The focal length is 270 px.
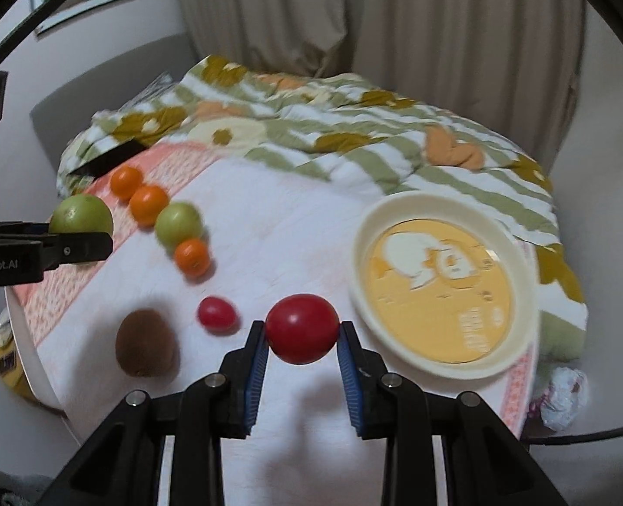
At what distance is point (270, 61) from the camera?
1158mm

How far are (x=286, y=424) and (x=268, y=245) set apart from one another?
0.167m

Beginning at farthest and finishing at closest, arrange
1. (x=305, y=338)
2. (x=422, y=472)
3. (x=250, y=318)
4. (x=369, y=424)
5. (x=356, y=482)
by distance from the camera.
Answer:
(x=250, y=318), (x=356, y=482), (x=305, y=338), (x=369, y=424), (x=422, y=472)

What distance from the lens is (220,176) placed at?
1.123ft

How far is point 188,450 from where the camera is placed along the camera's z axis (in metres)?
0.044

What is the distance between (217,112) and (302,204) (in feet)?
2.608

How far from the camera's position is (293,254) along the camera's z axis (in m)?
0.255

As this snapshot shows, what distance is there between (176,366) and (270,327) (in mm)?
137

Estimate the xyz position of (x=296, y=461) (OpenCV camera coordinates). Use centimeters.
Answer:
(-0.9, 14.3, 14.2)

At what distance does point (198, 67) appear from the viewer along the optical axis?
93.4 centimetres

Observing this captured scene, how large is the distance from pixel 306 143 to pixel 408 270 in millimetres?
590

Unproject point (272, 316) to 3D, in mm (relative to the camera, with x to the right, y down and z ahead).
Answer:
(-16, 27, 108)

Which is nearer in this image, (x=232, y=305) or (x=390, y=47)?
(x=232, y=305)

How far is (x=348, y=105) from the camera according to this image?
94.0 cm

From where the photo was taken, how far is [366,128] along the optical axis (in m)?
0.779

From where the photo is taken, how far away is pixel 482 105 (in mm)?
938

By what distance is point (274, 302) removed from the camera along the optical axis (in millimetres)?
223

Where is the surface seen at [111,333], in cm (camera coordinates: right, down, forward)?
(-19.5, 7.7, 19.7)

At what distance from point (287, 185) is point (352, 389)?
0.908ft

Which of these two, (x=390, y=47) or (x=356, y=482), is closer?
(x=356, y=482)

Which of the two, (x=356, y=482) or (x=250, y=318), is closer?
(x=356, y=482)

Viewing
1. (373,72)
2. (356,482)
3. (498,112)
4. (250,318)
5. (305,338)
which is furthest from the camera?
(373,72)

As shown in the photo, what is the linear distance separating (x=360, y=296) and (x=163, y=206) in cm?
24.7
